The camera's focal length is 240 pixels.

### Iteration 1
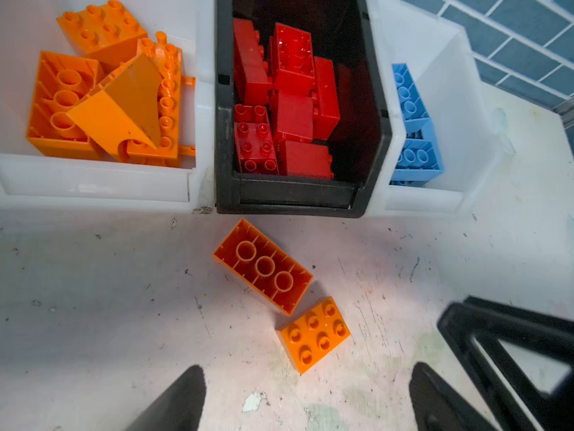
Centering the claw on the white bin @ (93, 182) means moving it 124 millimeters left and 48 millimeters up.

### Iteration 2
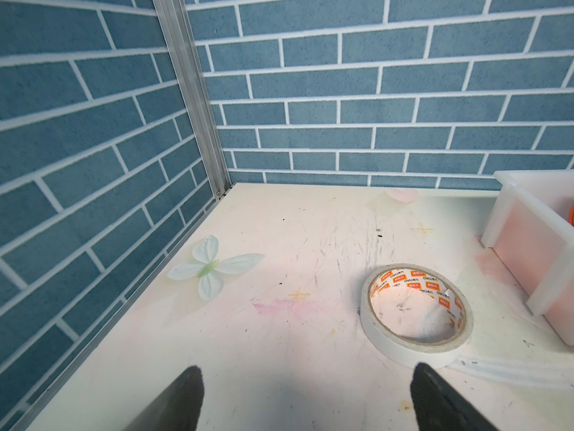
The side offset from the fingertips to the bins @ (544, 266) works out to 220 millimeters right.
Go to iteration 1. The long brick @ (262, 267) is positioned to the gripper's left.
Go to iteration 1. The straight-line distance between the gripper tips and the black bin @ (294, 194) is 116 millimeters.
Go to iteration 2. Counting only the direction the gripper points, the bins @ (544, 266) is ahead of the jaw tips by 122 millimeters.
